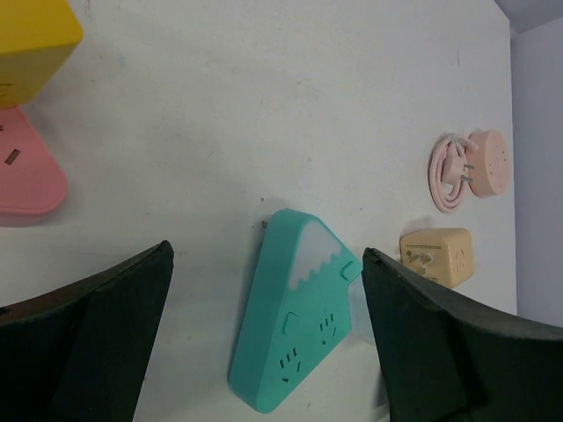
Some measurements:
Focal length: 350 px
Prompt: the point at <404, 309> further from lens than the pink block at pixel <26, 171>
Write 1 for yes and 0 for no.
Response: 0

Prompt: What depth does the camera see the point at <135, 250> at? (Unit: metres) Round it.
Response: Approximately 0.20 m.

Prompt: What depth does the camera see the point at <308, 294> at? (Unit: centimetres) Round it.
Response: Approximately 24 cm.

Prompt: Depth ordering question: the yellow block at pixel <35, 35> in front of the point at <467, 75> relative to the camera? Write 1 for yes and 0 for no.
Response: 1

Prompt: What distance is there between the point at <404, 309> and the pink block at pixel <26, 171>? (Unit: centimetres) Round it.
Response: About 16 cm.

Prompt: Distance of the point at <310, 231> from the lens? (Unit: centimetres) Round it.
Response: It's roughly 23 cm from the lens.

